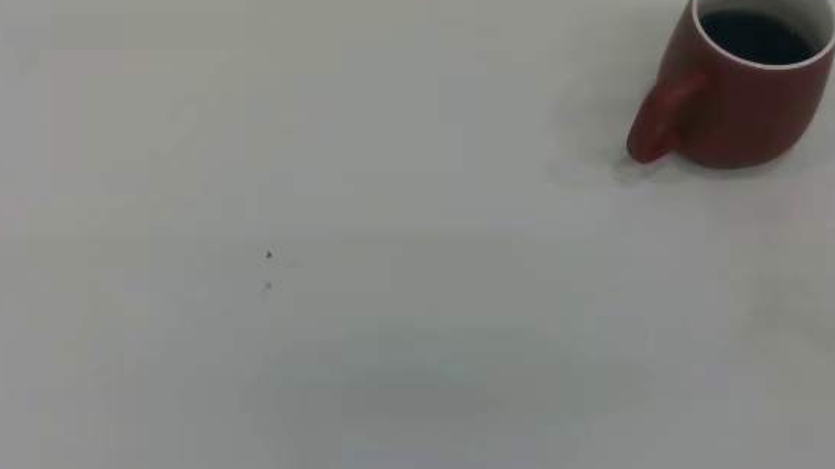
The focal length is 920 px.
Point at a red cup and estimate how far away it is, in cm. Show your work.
Location: (749, 76)
Edge pixels: (667, 45), (815, 111)
Span in pixels = sqrt((815 - 667)^2 + (111 - 45)^2) = 162 px
True span: about 8.9 cm
Depth = focal length * true span / span in pixels = 920 * 8.9 / 162 = 50.5 cm
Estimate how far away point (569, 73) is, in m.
0.594
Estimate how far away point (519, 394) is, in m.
0.505
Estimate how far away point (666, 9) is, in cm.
61.1
